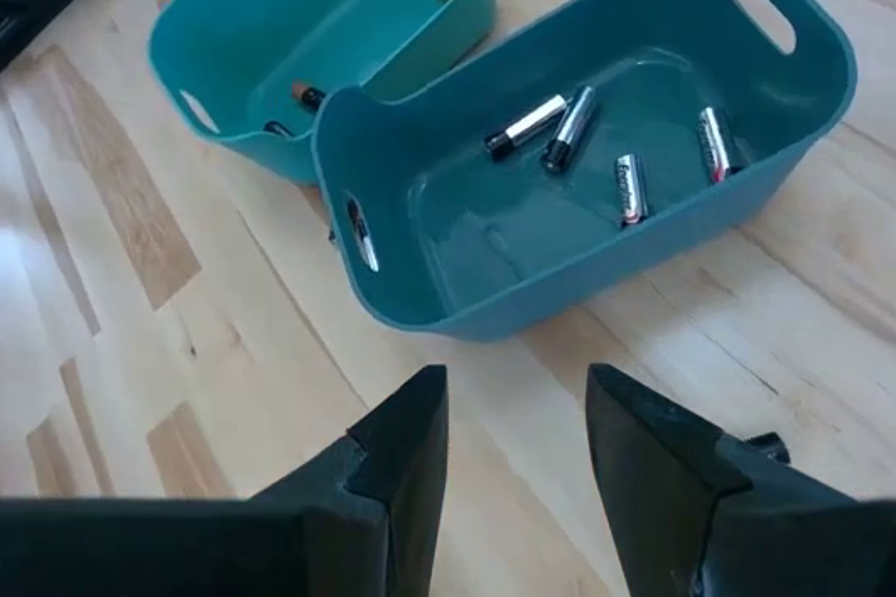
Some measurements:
(1) Along the approach direction, how far is the silver-and-black cylindrical battery @ x=500, y=142 past the fingertips?
A. 41.6 cm
B. 21.9 cm
Solution: B
(2) Up or down in my own frame, to aim at the silver-and-black cylindrical battery @ x=500, y=142?
A. down
B. up
Solution: B
